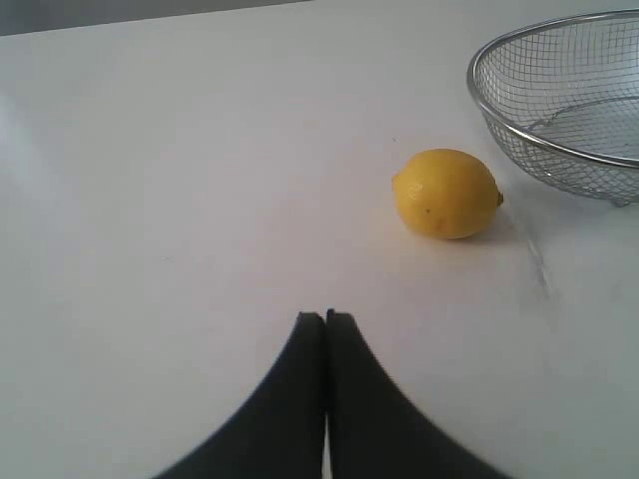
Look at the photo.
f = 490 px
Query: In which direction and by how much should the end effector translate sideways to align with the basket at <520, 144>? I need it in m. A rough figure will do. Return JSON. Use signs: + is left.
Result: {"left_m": -0.12}
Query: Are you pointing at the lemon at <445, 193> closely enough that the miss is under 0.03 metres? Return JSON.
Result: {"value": false}
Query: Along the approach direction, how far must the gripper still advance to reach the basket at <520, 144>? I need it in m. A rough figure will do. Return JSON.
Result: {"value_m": 0.20}
